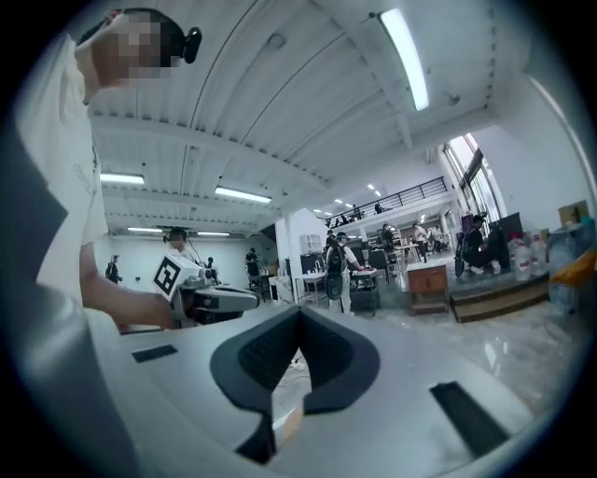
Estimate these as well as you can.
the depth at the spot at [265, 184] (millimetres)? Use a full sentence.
The spot at [265, 184] has a depth from the camera of 3184 millimetres.
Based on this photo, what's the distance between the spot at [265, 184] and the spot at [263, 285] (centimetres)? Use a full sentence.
The real-world distance between the spot at [265, 184] and the spot at [263, 285] is approximately 337.2 centimetres.
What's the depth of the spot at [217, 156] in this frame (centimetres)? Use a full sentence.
The spot at [217, 156] has a depth from the camera of 202.8 centimetres.
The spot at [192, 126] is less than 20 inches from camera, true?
No.
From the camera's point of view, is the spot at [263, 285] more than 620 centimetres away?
No.
